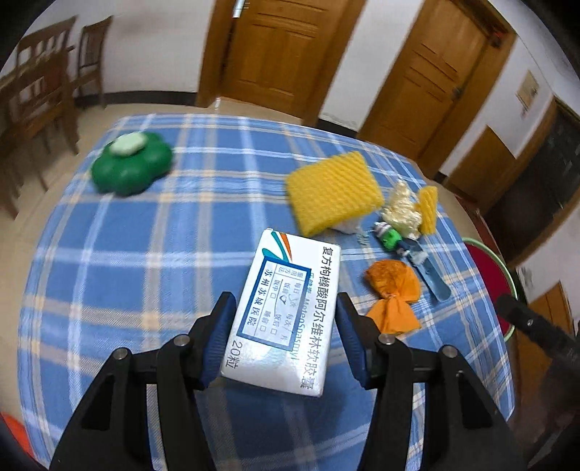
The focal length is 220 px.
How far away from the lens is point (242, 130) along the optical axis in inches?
11.41

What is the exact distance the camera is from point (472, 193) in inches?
75.62

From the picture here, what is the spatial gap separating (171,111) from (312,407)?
190.5cm

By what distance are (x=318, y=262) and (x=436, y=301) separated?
17.1cm

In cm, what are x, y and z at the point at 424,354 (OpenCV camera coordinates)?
(5.4, 4.5, 6.7)

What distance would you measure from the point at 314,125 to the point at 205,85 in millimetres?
940

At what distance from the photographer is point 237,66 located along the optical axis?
56.99 inches

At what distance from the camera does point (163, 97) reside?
136.5 centimetres

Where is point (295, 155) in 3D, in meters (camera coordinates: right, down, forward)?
(0.011, -0.112, 0.282)

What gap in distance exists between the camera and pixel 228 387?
0.11 meters

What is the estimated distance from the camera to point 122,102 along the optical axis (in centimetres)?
130.5

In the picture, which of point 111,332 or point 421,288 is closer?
point 111,332

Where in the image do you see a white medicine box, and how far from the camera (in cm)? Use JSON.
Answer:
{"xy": [282, 312], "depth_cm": 10.7}

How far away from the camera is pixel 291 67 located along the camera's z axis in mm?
1420

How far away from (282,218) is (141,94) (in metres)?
2.06

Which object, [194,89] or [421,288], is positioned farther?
[194,89]

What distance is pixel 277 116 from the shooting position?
166.4cm

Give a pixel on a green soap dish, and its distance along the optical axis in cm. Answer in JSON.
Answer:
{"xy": [130, 170], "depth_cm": 16.1}

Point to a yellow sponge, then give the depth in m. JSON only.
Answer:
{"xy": [333, 192], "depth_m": 0.196}

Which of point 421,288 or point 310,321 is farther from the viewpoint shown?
point 421,288
